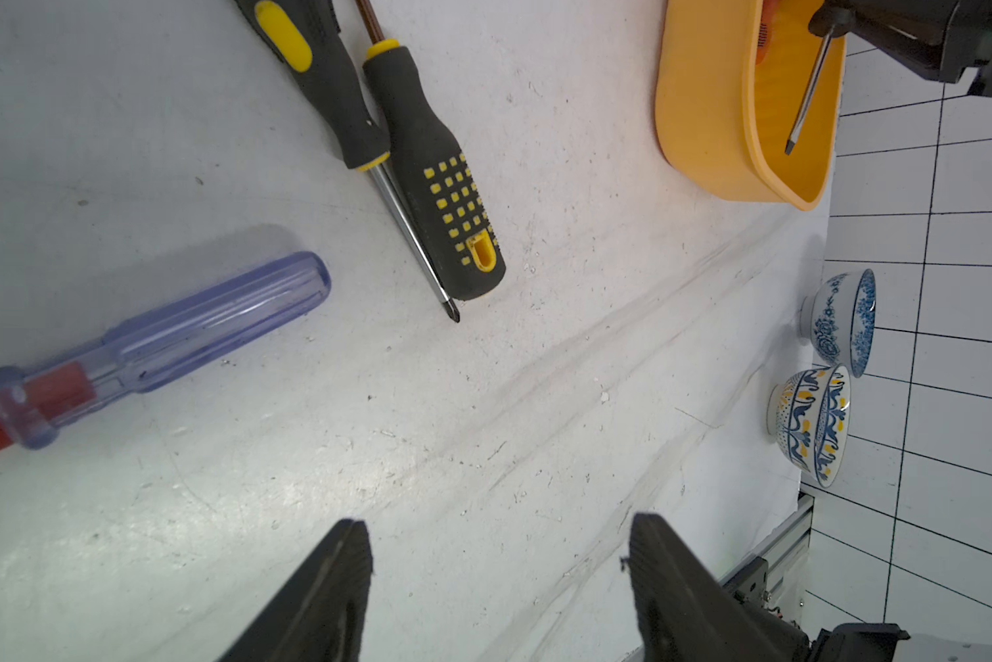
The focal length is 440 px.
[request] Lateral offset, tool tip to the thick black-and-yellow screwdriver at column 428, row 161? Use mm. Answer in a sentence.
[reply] My estimate is 19mm left.
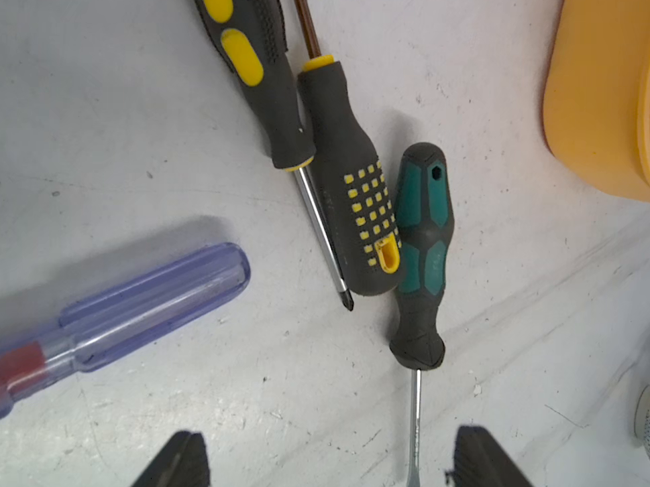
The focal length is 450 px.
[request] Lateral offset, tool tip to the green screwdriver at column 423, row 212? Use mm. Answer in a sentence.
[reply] My estimate is 49mm right.
